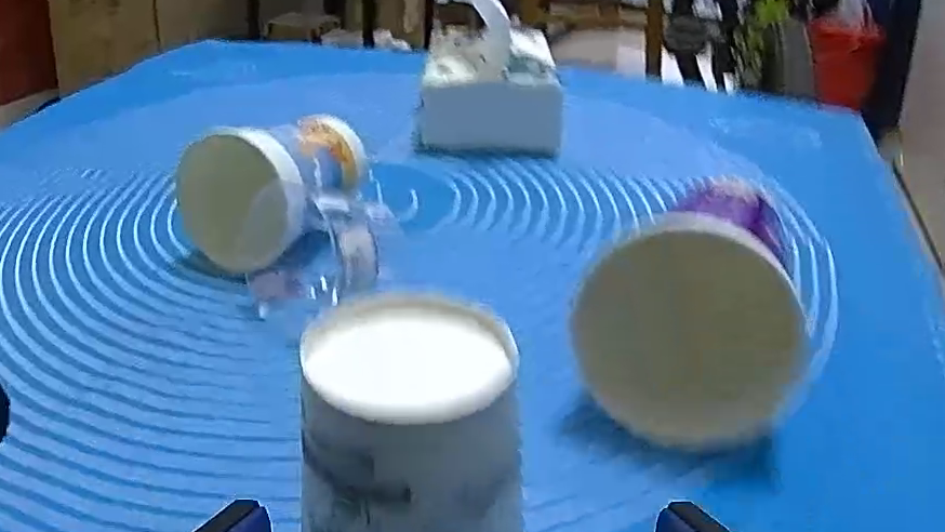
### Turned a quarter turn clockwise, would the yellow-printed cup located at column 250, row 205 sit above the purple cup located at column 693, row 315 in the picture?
yes

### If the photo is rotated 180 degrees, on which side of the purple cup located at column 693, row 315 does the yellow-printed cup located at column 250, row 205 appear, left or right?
right

